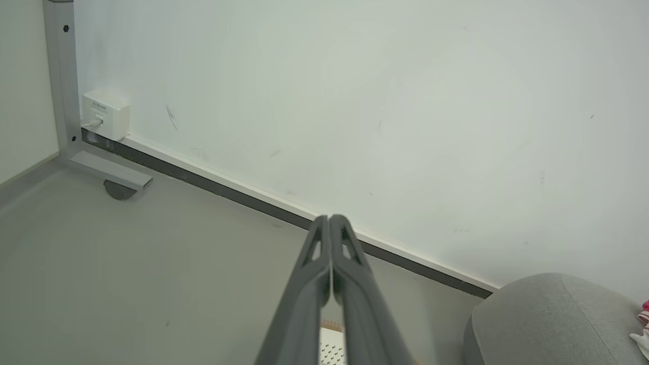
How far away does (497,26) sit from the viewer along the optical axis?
534 millimetres

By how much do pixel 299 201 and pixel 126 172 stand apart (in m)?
0.419

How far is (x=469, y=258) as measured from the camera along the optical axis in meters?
0.834

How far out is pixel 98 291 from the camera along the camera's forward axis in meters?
0.469

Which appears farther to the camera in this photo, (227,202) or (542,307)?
(227,202)

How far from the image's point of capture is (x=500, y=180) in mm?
691

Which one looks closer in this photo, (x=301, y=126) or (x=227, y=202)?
(x=301, y=126)

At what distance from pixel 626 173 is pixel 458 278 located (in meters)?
0.508

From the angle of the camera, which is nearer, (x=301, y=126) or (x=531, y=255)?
(x=301, y=126)

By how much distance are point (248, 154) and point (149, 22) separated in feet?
1.126

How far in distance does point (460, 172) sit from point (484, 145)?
0.081m

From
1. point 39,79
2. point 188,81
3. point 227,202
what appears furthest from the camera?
point 227,202

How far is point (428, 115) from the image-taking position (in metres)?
0.630

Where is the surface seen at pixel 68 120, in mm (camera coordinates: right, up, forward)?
(-522, 128, 548)

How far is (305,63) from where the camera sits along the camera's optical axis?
1.965 feet

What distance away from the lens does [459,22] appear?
53.8 centimetres

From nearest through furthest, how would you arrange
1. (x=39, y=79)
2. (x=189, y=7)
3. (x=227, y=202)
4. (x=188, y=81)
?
(x=39, y=79)
(x=189, y=7)
(x=188, y=81)
(x=227, y=202)

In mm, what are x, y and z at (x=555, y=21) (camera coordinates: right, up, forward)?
(439, 306, 518)

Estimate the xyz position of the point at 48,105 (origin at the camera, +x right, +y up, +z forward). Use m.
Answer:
(-0.527, 0.149, 0.510)

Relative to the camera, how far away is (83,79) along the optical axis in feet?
2.146

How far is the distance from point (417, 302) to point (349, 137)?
51.6 cm

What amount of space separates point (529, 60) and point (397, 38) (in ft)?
0.885

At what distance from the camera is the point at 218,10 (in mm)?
565
